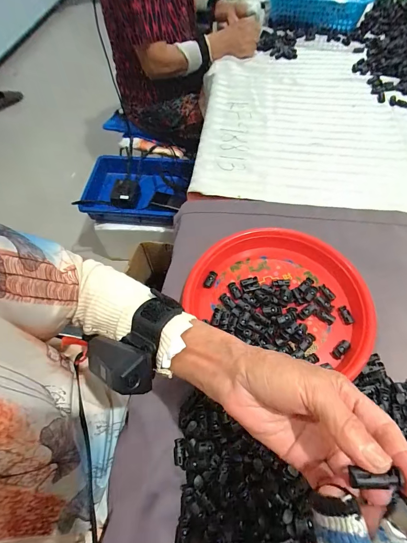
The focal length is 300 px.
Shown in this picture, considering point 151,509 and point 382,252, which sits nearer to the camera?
point 151,509

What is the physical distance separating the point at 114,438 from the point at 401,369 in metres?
0.367

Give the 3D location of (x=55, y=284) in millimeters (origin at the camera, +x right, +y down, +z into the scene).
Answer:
(-133, 12, 272)

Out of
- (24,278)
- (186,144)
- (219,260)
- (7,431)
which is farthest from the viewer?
(186,144)

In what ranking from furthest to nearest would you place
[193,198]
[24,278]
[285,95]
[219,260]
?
[285,95]
[193,198]
[219,260]
[24,278]

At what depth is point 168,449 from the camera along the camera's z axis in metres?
0.338

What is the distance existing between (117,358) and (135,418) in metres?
0.134

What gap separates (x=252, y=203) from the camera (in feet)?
1.779

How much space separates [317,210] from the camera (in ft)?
1.724

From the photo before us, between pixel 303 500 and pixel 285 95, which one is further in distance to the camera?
pixel 285 95

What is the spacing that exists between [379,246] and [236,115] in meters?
0.428

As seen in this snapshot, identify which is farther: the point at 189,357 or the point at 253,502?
the point at 253,502

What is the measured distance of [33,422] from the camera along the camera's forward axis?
0.754 feet

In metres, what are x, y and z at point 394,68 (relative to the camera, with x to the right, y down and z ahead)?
(0.466, -0.493, 0.728)

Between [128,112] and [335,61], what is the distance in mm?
645

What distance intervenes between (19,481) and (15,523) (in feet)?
0.121

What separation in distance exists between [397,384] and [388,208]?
311 mm

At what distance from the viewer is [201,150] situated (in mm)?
633

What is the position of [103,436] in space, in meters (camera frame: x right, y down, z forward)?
(-0.111, 0.184, 0.330)

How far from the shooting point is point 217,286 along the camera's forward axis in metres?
0.457

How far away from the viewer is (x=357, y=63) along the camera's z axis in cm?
78.1

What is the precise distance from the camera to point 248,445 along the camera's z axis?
32.3 cm

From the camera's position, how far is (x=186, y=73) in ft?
2.957
